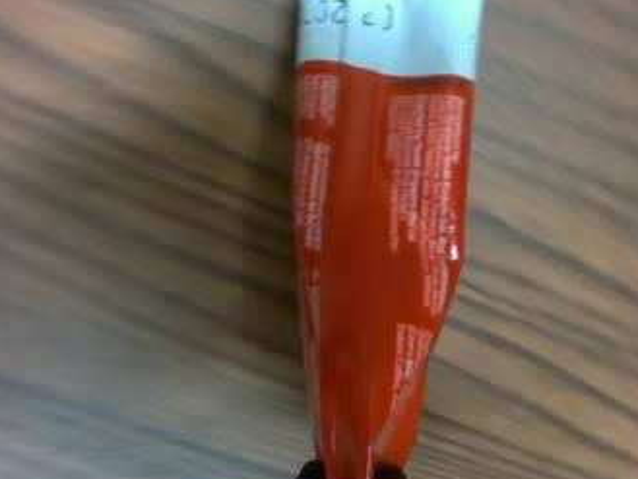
From the viewpoint of this shot, is the point at (138, 350) under 70 millimetres away? (yes/no)
no
From the viewpoint of this shot, is the point at (214, 266) under 200 millimetres away? (yes/no)
yes
From the viewpoint of this shot, is the point at (466, 369) under 90 millimetres away? (yes/no)
no
From the viewpoint of this shot, is the point at (627, 45) under 60 millimetres away? (yes/no)
no
From the viewpoint of this shot, is the point at (373, 390) under 60 millimetres away? (yes/no)
no
From the viewpoint of this shot, is the point at (247, 2) under 50 millimetres away? (yes/no)
no
What depth would a depth sensor at the camera report for the point at (319, 92)? Answer in a sentence.
The distance between the camera and the point at (319, 92) comes out to 102 millimetres.
